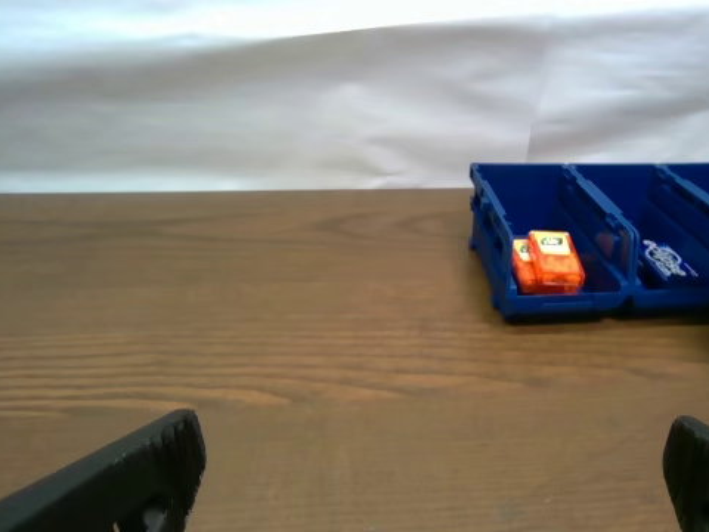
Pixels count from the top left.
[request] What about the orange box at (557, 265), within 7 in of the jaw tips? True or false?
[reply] False.
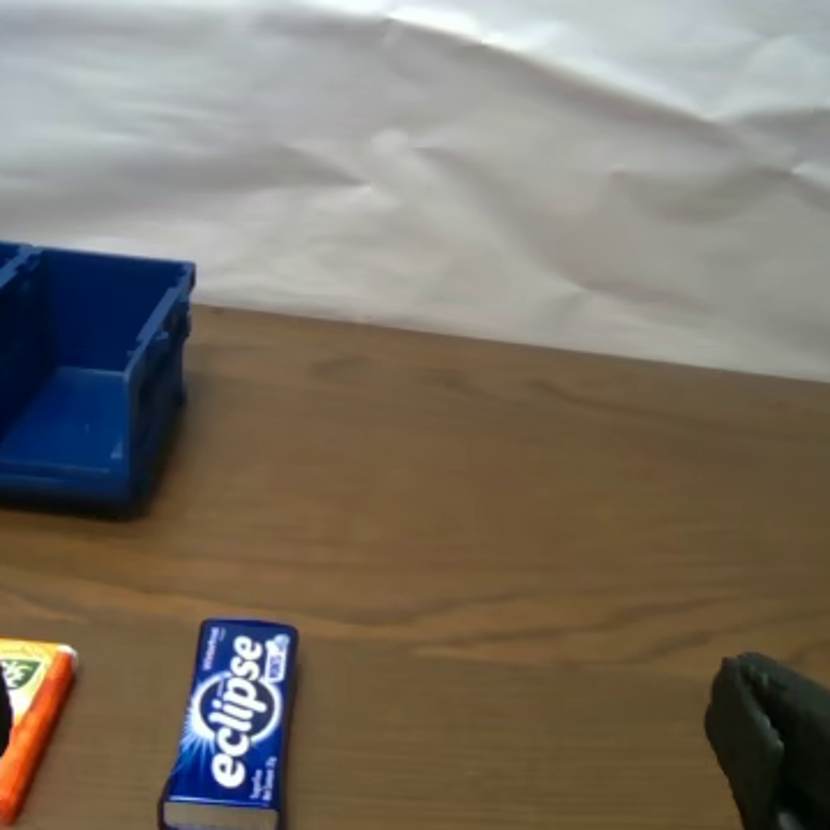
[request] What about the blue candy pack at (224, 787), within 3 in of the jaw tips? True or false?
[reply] False.
